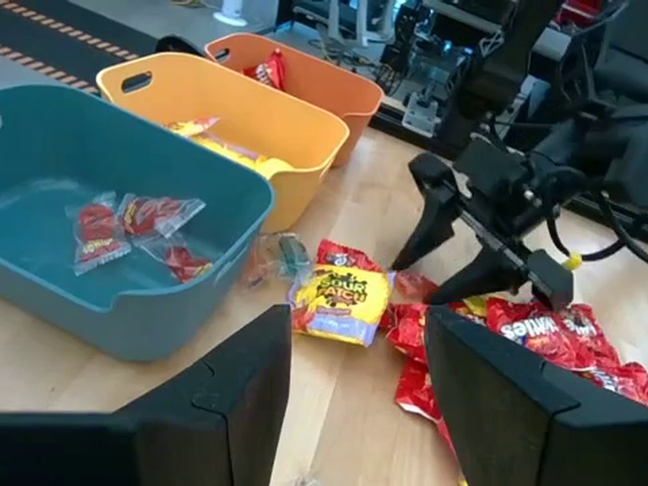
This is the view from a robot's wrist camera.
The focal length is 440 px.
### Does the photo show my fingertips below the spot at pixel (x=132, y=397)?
No

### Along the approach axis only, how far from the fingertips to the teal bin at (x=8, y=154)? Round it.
Around 9 inches

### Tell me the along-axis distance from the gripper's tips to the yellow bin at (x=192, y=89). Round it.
Around 15 inches

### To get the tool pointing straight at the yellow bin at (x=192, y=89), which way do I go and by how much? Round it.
Left: 6 inches / up: 2 inches

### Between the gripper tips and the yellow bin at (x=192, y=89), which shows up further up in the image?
The yellow bin at (x=192, y=89)

